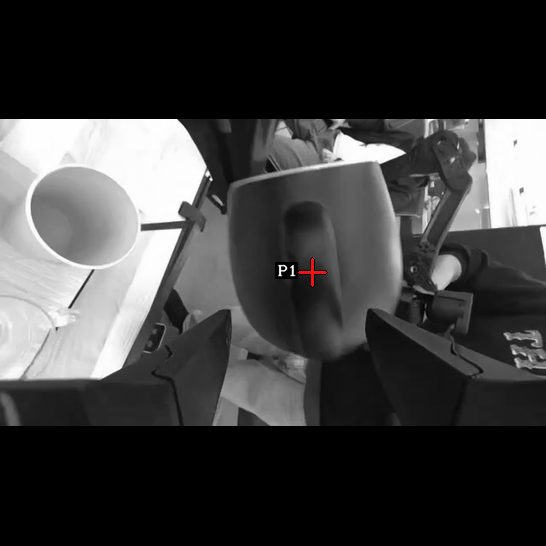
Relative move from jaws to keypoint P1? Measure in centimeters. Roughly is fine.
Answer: Right by 1 centimetre, up by 1 centimetre, forward by 2 centimetres
